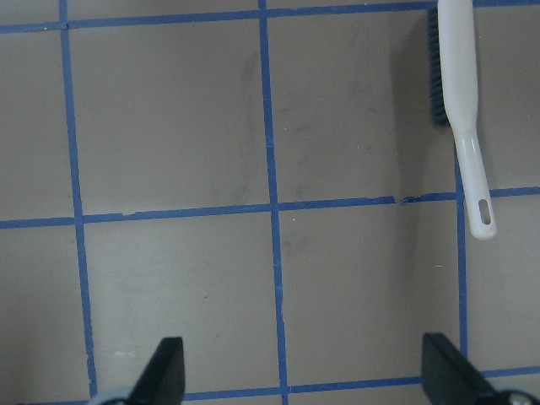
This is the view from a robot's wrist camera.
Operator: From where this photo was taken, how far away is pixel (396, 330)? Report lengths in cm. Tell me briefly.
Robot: About 50.8 cm.
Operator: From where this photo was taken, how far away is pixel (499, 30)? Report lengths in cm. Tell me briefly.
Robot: About 48.9 cm.
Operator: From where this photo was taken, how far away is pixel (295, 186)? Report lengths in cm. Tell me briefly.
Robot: About 49.4 cm.
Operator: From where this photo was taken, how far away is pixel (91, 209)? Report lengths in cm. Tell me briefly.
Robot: About 48.8 cm.
